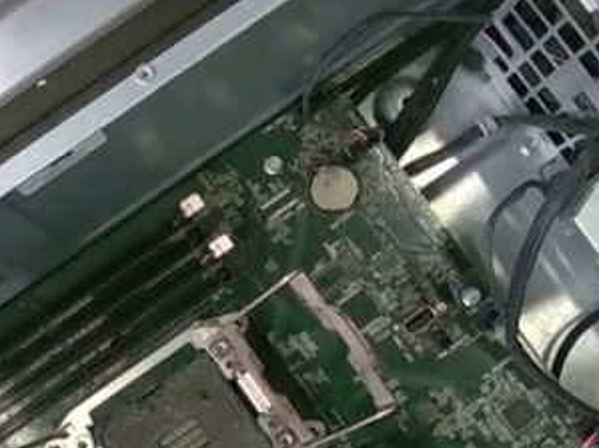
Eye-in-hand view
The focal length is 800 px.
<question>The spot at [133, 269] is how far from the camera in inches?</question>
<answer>13.1 in.</answer>
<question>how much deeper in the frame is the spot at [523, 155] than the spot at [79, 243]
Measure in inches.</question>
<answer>2.0 in.</answer>
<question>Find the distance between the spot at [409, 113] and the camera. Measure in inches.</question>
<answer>14.4 in.</answer>
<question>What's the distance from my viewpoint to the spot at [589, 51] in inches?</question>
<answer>12.1 in.</answer>
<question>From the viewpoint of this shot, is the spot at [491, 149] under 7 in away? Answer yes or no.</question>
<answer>No.</answer>
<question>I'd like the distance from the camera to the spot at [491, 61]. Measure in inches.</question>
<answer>14.5 in.</answer>
